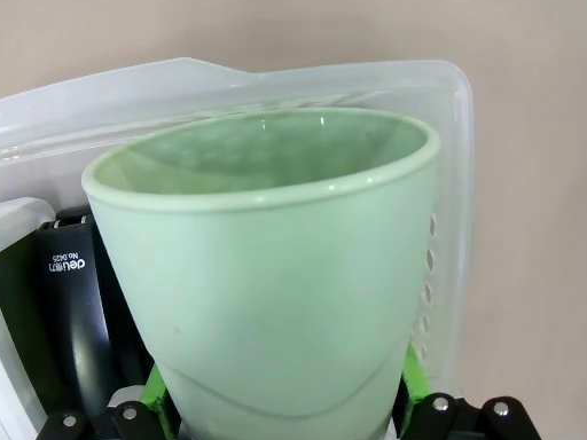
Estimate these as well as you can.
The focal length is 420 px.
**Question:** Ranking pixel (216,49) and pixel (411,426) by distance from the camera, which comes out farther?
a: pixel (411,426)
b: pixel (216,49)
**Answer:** b

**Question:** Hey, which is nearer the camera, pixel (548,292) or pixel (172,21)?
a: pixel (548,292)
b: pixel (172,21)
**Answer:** b

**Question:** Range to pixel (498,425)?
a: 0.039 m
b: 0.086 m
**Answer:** b

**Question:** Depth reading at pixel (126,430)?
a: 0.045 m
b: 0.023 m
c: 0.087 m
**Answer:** c

